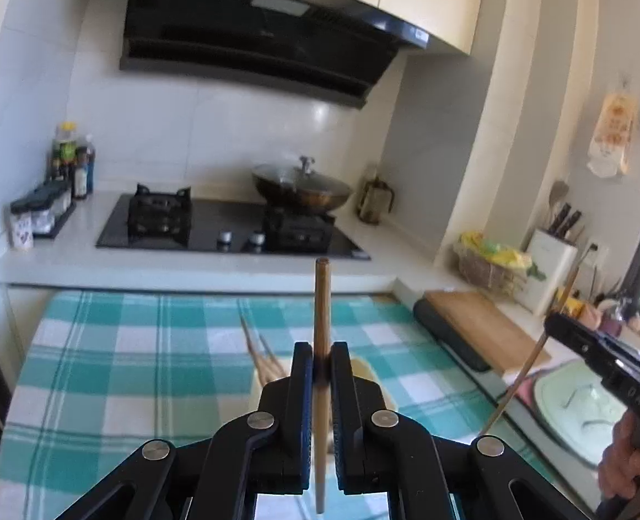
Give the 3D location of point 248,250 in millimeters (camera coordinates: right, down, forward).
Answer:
(-182, -24, 856)

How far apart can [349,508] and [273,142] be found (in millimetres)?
1164

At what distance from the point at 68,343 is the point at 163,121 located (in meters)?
0.837

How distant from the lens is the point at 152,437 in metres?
0.380

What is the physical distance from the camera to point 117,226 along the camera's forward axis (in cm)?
78.1

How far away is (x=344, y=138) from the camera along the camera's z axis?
131.0 centimetres

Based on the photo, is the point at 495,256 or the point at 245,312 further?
the point at 495,256

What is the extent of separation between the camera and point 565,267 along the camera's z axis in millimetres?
864

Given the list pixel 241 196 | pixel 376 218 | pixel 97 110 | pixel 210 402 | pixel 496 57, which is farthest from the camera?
pixel 376 218

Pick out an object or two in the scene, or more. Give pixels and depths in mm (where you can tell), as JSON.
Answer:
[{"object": "knife block", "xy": [549, 260], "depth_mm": 879}, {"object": "gas hob", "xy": [232, 226]}, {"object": "wooden chopstick", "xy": [322, 320]}, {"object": "lidded wok", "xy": [301, 188], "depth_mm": 911}, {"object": "green checked cloth", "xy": [128, 375], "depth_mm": 463}]

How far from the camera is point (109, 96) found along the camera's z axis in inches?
35.22

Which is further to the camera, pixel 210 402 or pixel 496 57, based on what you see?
pixel 496 57

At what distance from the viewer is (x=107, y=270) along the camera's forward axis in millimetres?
615

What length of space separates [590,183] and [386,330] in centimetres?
85.2

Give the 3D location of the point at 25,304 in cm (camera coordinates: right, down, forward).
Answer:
(-67.6, 9.9, 55.7)

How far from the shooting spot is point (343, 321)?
2.534 ft

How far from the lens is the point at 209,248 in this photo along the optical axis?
2.672ft

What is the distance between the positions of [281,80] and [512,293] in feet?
3.397
